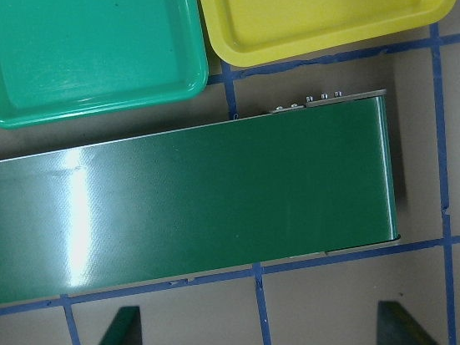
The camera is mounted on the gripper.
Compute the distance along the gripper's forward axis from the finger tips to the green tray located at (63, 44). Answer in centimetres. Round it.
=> 29 cm.
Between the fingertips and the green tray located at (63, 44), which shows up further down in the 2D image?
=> The fingertips.
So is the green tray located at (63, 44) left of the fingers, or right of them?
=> Left.
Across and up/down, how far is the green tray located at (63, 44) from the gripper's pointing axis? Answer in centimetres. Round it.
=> Left 20 cm; up 17 cm.
